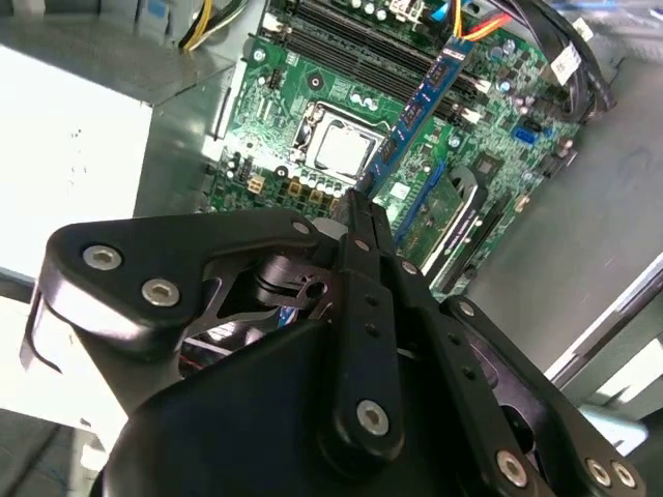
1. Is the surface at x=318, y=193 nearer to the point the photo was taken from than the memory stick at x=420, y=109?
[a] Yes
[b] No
b
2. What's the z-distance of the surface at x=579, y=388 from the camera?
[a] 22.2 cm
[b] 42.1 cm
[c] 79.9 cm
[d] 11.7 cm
a
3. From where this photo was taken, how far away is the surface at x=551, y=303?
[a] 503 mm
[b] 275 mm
b
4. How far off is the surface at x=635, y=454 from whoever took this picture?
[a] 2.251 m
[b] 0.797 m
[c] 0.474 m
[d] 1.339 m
c
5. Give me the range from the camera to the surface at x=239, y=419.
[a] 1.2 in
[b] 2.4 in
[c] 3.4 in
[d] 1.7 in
b
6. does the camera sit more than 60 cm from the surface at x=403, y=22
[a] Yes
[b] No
b
